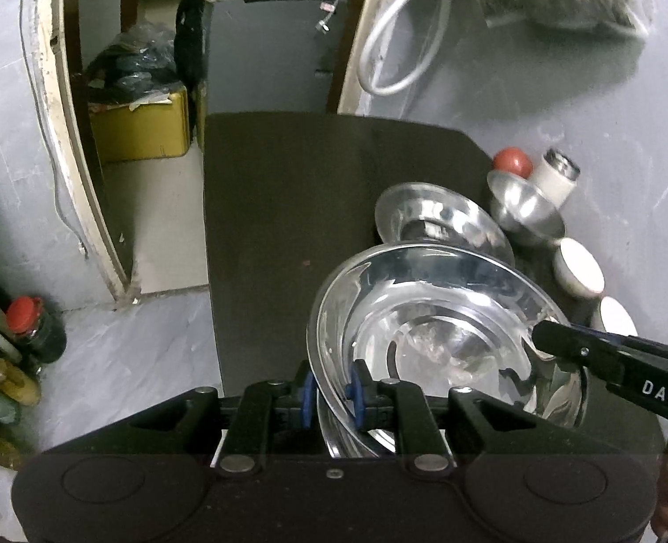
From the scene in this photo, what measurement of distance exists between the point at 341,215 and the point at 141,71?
4.712 feet

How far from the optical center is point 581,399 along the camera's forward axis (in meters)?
0.132

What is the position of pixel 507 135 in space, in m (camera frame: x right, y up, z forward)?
(0.312, 0.249, 0.498)

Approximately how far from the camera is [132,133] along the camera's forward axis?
1.294m

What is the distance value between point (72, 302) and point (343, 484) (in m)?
1.262

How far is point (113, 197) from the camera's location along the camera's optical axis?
4.165 ft

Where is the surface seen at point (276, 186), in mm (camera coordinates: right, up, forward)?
(-62, 93, 348)

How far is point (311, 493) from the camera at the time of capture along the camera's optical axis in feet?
0.161

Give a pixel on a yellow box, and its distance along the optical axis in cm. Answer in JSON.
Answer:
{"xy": [141, 126], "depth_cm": 128.2}

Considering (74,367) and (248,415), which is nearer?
(248,415)

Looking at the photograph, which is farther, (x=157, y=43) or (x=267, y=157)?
(x=157, y=43)

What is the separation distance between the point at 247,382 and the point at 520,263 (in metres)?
0.333

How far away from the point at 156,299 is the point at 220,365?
984 millimetres

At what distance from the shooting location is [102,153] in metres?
1.311

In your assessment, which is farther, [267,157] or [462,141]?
[462,141]

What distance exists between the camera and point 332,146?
1.393 feet

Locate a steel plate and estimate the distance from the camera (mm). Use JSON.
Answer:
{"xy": [433, 329], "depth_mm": 185}

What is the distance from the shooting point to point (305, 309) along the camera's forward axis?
0.841 ft

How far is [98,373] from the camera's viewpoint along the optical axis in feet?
2.689

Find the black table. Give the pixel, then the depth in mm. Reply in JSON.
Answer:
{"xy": [287, 205], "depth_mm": 329}
